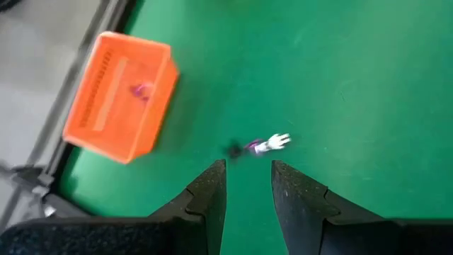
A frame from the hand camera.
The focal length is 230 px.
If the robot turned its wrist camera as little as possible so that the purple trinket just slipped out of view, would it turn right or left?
right
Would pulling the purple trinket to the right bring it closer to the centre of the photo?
yes
